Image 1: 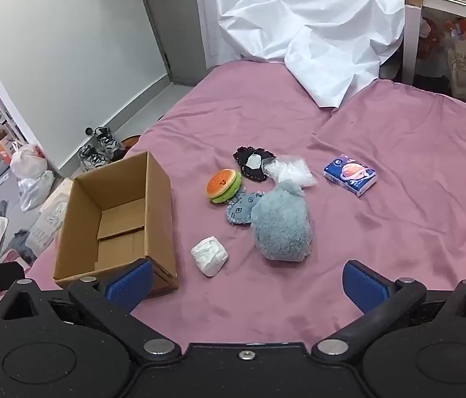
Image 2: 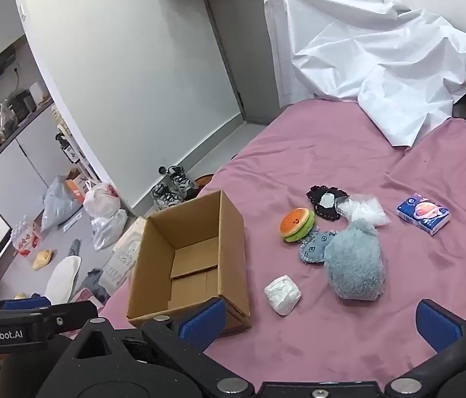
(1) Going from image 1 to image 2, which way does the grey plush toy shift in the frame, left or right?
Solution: Right
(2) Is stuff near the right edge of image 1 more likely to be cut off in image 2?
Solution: Yes
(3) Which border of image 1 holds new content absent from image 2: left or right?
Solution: Right
